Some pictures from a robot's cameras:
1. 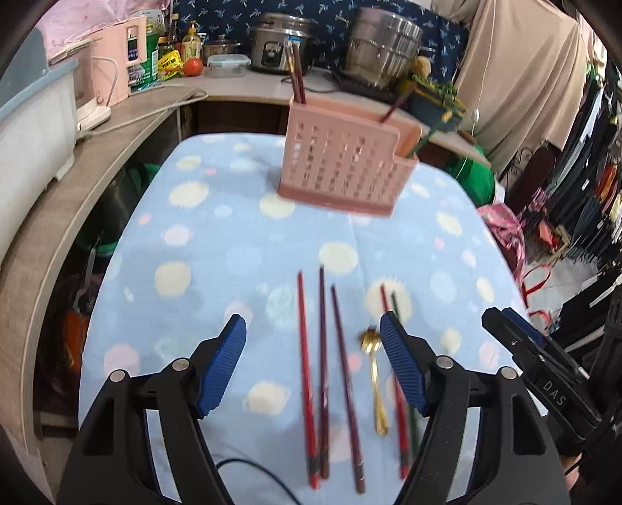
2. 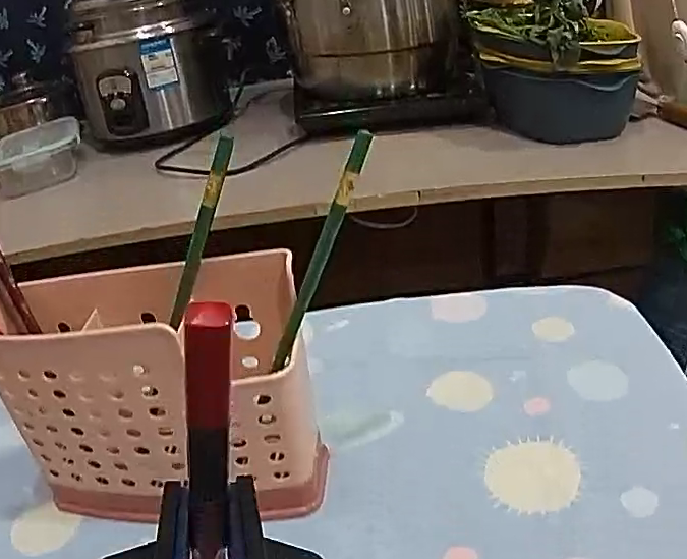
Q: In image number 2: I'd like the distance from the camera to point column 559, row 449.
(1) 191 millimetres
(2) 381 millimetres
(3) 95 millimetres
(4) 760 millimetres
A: 2
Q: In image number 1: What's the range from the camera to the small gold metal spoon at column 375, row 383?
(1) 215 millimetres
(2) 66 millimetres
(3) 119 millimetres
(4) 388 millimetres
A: 1
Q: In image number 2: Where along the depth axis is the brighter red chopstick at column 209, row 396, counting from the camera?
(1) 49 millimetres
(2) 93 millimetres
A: 2
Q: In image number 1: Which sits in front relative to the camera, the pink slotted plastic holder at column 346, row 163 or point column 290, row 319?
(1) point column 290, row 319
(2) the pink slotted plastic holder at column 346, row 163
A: 1
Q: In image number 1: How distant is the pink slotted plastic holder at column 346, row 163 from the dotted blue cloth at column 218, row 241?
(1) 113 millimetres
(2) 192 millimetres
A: 2
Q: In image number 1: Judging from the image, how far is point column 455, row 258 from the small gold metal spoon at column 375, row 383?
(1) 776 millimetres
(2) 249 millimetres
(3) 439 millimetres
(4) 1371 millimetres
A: 2
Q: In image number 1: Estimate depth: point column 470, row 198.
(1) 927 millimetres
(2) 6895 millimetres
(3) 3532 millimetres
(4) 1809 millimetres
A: 1
